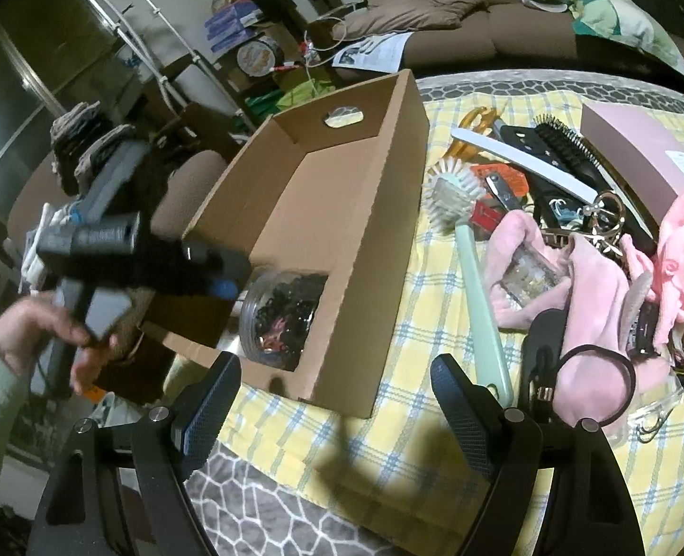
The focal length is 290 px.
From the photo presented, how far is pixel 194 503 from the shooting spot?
20.5 cm

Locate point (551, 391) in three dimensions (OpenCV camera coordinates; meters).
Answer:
(0.120, 0.065, 0.126)

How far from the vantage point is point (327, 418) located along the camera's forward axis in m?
0.21

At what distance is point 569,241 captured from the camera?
0.15 metres

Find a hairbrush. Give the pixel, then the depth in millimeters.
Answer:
(564, 149), 208 millimeters

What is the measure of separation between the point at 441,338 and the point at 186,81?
5.593ft

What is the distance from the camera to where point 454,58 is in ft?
2.28

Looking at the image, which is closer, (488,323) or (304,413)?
(488,323)

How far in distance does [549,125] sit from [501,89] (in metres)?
0.17

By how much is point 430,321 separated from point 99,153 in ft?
3.54

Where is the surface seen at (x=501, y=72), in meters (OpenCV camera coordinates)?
(0.293, -0.371, 0.373)

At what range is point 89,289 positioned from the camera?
14.6cm

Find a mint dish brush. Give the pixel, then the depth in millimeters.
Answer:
(465,244), 214 millimeters

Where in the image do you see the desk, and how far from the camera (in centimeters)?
(389, 438), 17.9 centimeters

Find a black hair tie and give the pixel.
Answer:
[593, 377]

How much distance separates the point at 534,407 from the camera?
0.13m

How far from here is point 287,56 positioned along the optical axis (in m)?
1.28

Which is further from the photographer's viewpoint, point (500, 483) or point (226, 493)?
point (226, 493)

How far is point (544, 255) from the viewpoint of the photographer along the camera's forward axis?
7.26 inches

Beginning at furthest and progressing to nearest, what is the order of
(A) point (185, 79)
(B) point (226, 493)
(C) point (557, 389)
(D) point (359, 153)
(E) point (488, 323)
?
(A) point (185, 79)
(D) point (359, 153)
(B) point (226, 493)
(E) point (488, 323)
(C) point (557, 389)

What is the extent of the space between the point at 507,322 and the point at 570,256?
6.1cm
